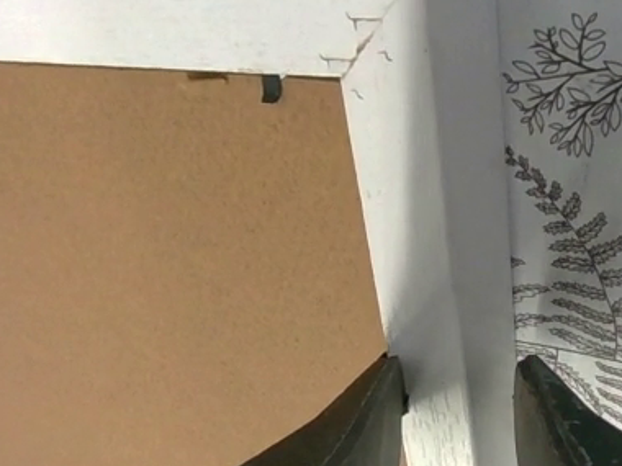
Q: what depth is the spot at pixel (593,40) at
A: 116 millimeters
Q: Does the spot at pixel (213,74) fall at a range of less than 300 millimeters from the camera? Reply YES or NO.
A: YES
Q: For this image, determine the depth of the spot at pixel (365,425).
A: 101 millimeters
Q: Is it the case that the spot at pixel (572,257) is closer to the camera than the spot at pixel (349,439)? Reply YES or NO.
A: NO
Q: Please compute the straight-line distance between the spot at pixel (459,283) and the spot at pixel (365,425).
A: 39 millimeters
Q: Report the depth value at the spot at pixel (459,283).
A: 129 millimeters
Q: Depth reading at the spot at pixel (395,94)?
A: 117 millimeters
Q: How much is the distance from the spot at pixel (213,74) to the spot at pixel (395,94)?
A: 49 millimeters
